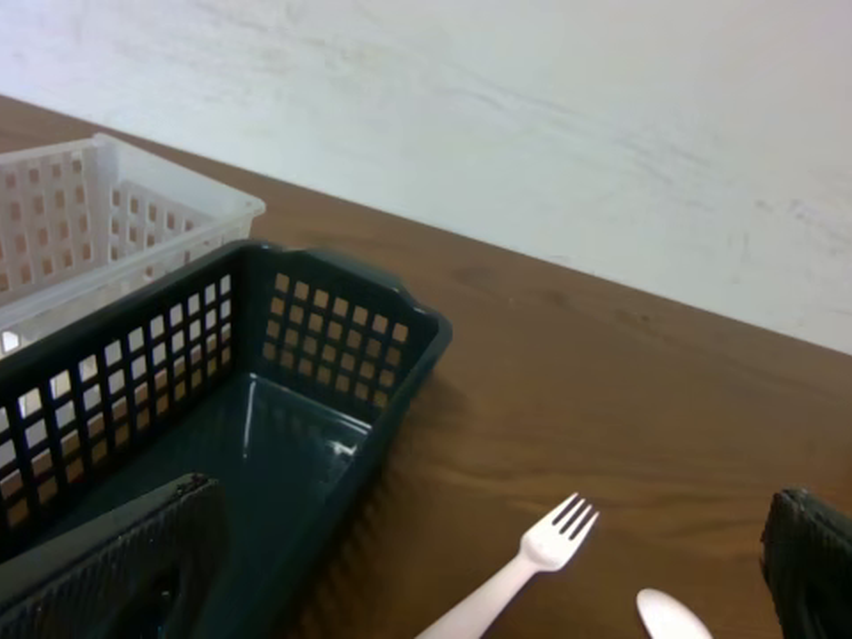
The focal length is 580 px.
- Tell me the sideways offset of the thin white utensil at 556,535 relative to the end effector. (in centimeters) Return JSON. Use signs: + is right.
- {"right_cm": 3.6}
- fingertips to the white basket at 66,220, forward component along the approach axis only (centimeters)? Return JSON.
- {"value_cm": 25.3}
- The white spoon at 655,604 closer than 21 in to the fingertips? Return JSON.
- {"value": true}
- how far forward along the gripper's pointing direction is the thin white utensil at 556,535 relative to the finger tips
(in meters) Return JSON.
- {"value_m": 0.167}
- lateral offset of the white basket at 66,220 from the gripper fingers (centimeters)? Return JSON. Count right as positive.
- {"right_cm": -24.9}
